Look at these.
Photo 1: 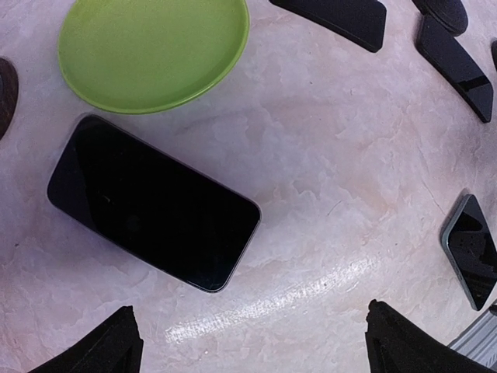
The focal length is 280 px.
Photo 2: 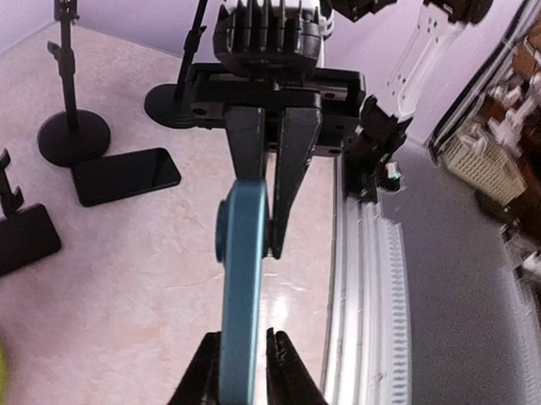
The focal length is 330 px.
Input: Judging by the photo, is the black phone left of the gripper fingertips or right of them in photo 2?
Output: Left.
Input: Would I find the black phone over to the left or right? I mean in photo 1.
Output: Right.
